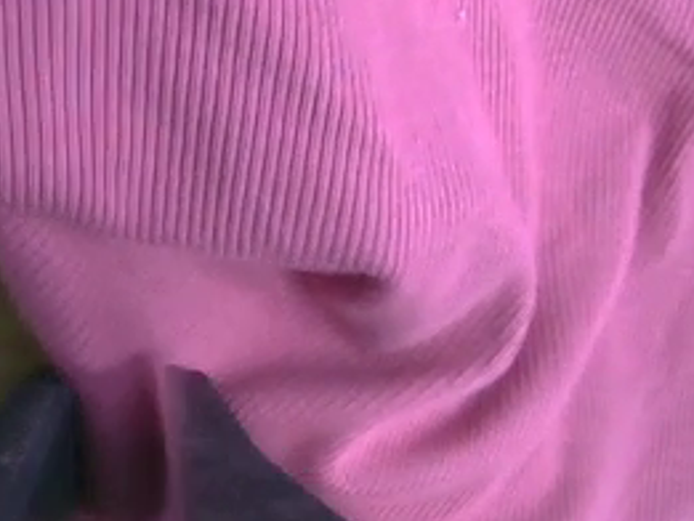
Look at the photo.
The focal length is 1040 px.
camera depth of the surface at (474, 73) ... 7 in
the surface at (347, 134) camera depth ... 5 in
more distant: the surface at (187, 487) or the surface at (272, 275) ... The surface at (272, 275)
distance the surface at (272, 275) to the surface at (575, 91) ... 3 in
range to the surface at (211, 357) ... 6 in
the surface at (575, 91) distance from lens ... 7 in
the surface at (243, 381) distance to camera ... 6 in
